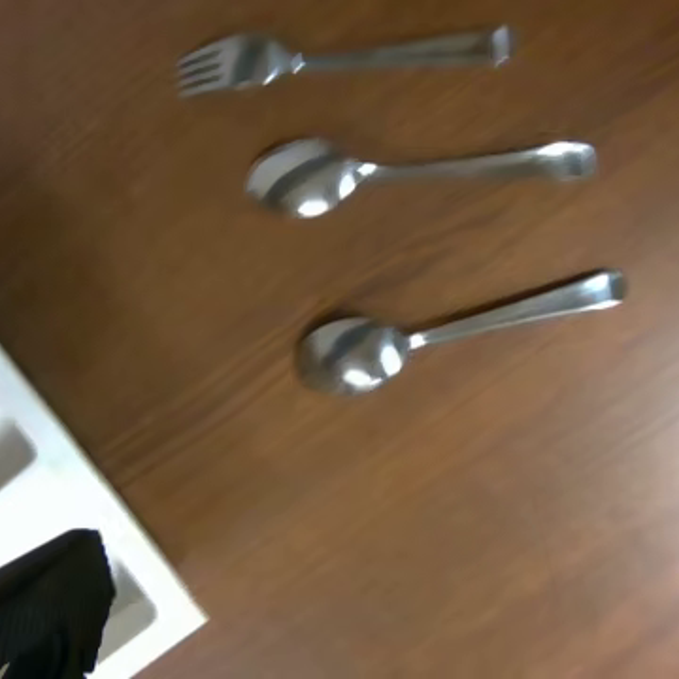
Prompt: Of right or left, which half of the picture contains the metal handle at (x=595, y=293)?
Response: right

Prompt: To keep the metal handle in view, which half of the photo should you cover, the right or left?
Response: left

